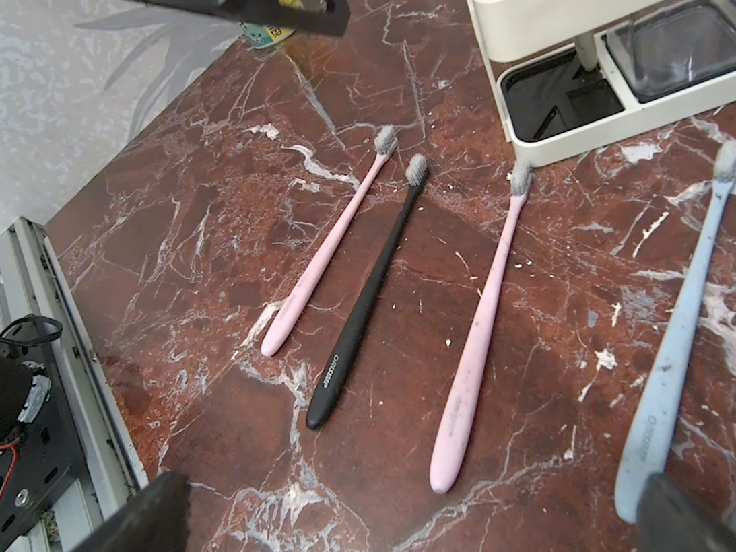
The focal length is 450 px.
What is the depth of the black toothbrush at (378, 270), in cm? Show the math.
Actual span ≈ 18.2 cm
Opposite edges: (311, 429), (425, 159)
Span in the image = sqrt((425 - 311)^2 + (429 - 159)^2) = 293 px
Distance = focal length * actual span / span in the image = 450 * 18.2 / 293 = 28.0 cm
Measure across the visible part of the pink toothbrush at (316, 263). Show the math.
Actual span ≈ 18.5 cm
Opposite edges: (265, 355), (393, 127)
Span in the image = sqrt((393 - 265)^2 + (355 - 127)^2) = 261 px
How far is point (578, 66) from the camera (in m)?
0.313
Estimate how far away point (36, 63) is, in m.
0.541
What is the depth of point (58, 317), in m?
0.430
